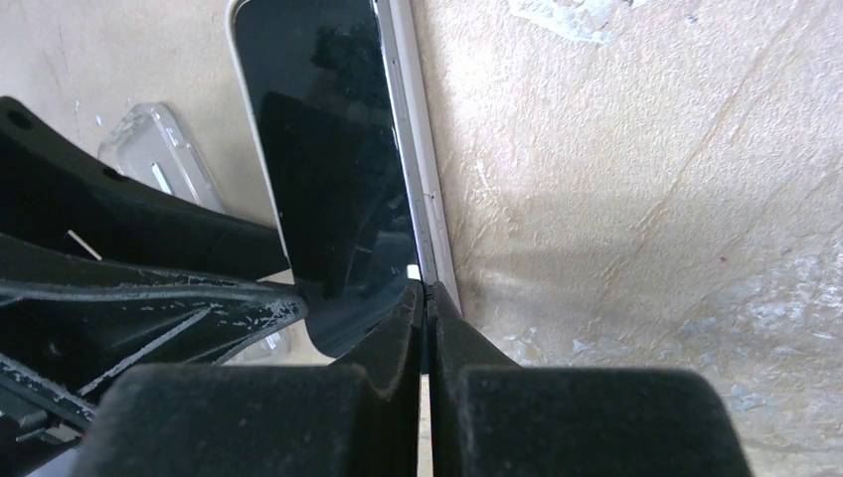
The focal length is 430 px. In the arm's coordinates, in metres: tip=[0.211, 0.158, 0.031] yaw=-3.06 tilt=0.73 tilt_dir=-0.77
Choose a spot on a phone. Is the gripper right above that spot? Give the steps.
Phone: pixel (326, 52)
Spot straight below the gripper: (452, 269)
Gap right in the image ≈ -0.043 m
Gap up in the image ≈ 0.078 m
Image right, in the arm's axes = (cos(yaw), sin(yaw)) = (cos(-3.06), sin(-3.06)) = (-0.997, -0.082)
Image up, in the arm's axes = (-sin(yaw), cos(yaw)) = (0.082, -0.997)
Move = gap right · image right + gap up · image up = -0.043 · (-0.997, -0.082) + 0.078 · (0.082, -0.997) = (0.049, -0.074) m
Target = tip + move = (0.211, 0.158) + (0.049, -0.074) = (0.260, 0.084) m
Distance to move = √(0.049² + (-0.074)²) = 0.089 m
Lined up (within 0.02 m)? 0.089 ≥ 0.02, so no
